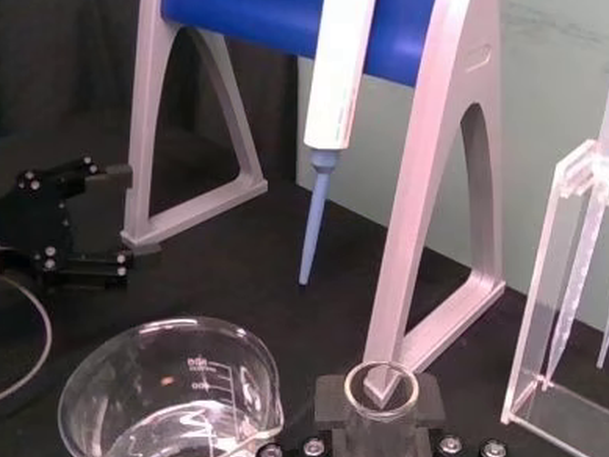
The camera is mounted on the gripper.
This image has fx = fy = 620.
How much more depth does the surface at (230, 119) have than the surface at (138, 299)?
It's 9.6 cm farther away.
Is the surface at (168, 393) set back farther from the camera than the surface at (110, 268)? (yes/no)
No
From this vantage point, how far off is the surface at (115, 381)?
Looks like 30.8 cm.
